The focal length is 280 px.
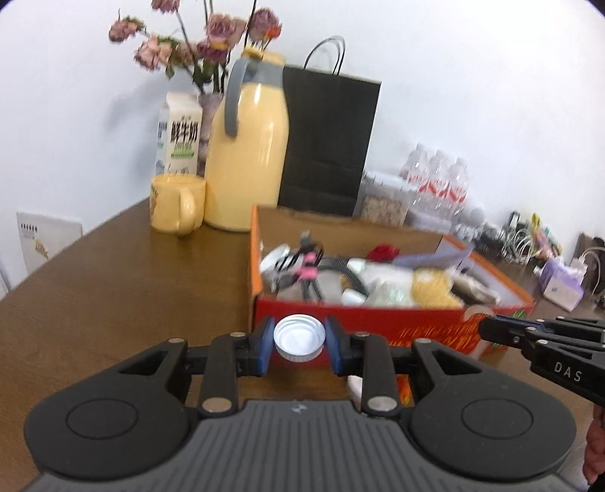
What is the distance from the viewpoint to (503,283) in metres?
0.309

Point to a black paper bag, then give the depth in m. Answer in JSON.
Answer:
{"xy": [329, 139], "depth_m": 0.556}

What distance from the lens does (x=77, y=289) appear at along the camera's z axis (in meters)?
0.242

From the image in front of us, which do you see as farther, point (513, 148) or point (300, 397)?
point (513, 148)

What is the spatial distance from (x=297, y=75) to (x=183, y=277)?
0.463 m

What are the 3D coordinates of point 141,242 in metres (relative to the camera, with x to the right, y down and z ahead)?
(-0.235, -0.015, 0.372)

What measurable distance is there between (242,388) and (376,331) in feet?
0.368

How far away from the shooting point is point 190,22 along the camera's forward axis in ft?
1.678

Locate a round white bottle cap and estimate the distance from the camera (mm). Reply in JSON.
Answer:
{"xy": [299, 342], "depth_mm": 131}

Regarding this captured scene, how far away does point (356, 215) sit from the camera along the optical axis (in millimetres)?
645

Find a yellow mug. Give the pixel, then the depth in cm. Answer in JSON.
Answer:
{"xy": [175, 204], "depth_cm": 39.7}

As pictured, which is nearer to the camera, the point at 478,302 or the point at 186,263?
the point at 478,302

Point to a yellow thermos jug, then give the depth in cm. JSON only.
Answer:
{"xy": [246, 159], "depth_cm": 42.9}

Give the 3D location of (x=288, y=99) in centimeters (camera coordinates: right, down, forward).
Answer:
(-2.6, -32.1, 53.0)

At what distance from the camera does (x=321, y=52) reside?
0.561 m

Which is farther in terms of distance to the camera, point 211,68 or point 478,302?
point 211,68

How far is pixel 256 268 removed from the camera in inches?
8.49

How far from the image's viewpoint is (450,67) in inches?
22.13

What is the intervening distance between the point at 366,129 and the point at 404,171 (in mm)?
194

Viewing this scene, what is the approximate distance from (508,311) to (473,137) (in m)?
0.620

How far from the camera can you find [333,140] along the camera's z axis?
0.555m

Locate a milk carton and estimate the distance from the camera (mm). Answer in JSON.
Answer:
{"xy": [179, 132], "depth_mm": 477}

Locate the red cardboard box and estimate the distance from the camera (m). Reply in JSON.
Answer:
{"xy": [377, 326], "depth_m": 0.207}
